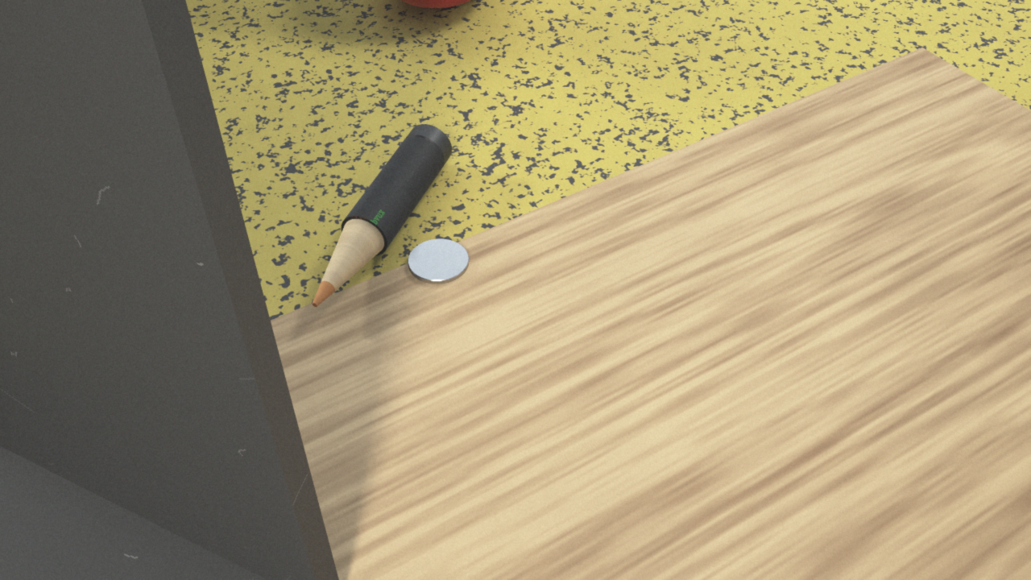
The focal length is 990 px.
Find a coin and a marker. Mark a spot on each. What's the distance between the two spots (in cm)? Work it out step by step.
Coin: at (438, 261), depth ≈ 35.0 cm
Marker: at (386, 205), depth ≈ 34.9 cm
Gap in the image plane ≈ 2.7 cm
Depth gap = 35.0 − 34.9 = 0.1 cm
Total distance = √(gap in the image plane² + depth gap²) = √(2.7² + 0.1²) = 2.7 cm
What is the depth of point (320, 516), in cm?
23.3
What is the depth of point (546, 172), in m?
0.389
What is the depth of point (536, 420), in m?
0.303
